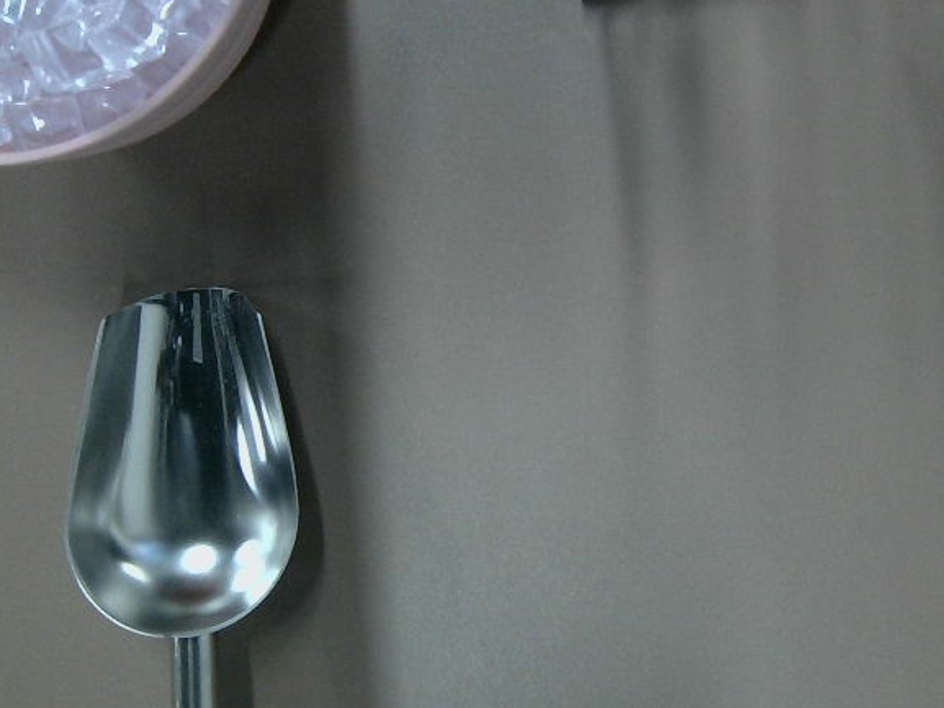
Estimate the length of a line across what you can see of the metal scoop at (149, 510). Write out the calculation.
True size ≈ 9.1 cm
Edges: (69, 510), (296, 510)
Size in the image = 296 - 69 = 227 px
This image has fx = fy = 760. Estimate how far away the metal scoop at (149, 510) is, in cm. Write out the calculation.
Depth = focal length · true size / size in the image = 760 · 9.1 / 227 = 30.5 cm
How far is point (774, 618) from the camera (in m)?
0.366
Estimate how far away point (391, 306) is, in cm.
35.1
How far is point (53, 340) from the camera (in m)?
0.347
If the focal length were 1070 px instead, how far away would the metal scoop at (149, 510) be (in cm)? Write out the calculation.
Depth = focal length · true size / size in the image = 1070 · 9.1 / 227 = 42.9 cm
